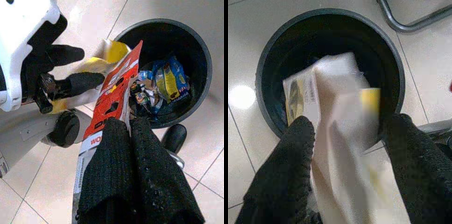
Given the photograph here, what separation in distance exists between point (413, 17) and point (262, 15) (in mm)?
472

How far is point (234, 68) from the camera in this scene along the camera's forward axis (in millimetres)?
539

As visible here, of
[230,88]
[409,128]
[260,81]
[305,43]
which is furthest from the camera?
[230,88]

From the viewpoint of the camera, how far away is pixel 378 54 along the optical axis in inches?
14.71

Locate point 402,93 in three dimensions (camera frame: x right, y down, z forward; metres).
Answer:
(0.114, -0.034, 0.341)

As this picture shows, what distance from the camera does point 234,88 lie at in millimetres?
540

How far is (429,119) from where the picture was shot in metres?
0.63

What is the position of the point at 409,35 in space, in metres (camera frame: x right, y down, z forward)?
(0.226, -0.248, 0.605)

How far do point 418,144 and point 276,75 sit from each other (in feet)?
1.13

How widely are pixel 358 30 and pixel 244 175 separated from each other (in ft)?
1.68

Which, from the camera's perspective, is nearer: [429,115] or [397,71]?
[397,71]

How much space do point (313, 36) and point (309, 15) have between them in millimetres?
66

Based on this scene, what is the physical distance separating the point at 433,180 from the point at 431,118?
2.070ft

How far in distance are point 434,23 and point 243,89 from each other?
25.38 inches

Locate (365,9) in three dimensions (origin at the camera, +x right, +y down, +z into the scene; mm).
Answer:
(79, -319, 579)

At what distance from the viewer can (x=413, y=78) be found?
0.61m

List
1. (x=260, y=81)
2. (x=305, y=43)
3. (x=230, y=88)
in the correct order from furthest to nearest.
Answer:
(x=230, y=88) → (x=305, y=43) → (x=260, y=81)

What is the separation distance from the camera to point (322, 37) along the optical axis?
38.2 cm

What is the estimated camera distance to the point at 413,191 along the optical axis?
6.8 centimetres

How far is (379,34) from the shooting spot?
0.33 meters

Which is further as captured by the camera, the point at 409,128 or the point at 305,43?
the point at 305,43

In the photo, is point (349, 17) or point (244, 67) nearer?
point (349, 17)

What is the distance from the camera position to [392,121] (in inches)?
3.78
